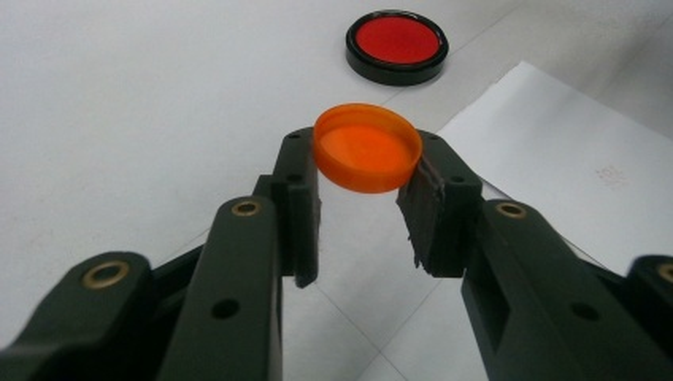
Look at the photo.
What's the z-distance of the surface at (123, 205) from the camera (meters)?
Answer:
0.168 meters.
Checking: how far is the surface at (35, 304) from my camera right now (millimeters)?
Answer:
140 millimeters.
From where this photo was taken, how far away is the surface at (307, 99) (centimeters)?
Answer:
21.4 centimeters.
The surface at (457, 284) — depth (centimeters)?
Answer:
15.1 centimeters.
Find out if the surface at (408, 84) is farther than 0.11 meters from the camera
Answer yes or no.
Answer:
Yes.
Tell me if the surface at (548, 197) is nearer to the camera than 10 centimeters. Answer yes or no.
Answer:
No.
